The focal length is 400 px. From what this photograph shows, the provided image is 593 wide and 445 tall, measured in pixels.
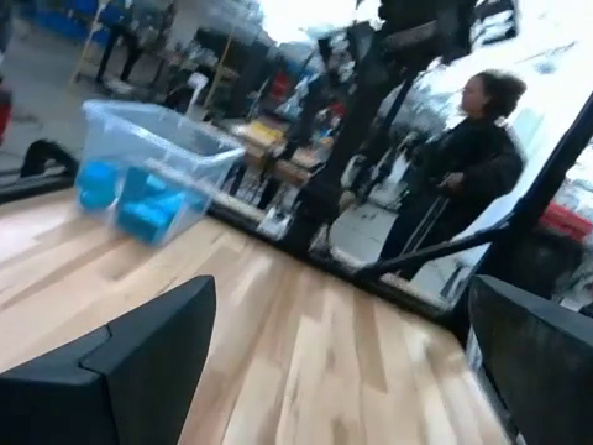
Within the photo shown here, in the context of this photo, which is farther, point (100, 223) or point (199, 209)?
point (199, 209)

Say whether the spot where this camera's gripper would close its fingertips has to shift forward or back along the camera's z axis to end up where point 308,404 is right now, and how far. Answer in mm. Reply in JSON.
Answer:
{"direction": "forward", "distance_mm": 308}

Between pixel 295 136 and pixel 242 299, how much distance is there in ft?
5.487

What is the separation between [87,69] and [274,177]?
14.715 ft

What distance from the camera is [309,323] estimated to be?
0.578 meters

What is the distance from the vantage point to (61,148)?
25.06 inches

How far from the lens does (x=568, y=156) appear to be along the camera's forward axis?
26.87 inches

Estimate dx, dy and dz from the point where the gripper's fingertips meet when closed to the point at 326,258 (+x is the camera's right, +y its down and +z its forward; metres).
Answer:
(0.047, 0.053, 0.695)

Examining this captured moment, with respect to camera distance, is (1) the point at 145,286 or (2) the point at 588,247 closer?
(1) the point at 145,286

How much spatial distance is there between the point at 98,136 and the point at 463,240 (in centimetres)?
63.2

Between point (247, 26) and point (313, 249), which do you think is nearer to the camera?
point (313, 249)

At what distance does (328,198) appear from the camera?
754 millimetres

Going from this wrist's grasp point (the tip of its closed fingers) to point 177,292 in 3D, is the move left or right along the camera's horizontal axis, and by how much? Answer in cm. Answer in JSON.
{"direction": "left", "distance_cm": 4.1}

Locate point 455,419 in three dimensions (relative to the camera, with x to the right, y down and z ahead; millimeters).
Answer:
(207, 257, 509)

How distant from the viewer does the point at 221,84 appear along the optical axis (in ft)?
16.502

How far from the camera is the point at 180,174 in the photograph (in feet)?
1.796

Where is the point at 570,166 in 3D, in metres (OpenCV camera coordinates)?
(0.483, -0.099, 0.684)

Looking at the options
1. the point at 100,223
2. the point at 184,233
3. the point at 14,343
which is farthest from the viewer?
the point at 184,233

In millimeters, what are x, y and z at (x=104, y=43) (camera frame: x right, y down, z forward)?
(-2377, -2212, 5025)

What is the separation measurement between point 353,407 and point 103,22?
574.5 cm

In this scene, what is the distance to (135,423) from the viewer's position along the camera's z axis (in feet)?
0.221

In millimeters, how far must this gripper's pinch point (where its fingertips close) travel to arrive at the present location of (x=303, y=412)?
342

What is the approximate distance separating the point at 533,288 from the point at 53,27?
19.057 feet

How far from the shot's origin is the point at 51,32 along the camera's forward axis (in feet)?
16.347

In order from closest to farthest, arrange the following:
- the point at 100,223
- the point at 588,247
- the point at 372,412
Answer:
the point at 372,412, the point at 100,223, the point at 588,247

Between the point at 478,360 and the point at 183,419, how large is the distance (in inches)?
28.86

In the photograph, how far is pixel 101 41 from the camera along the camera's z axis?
16.439 feet
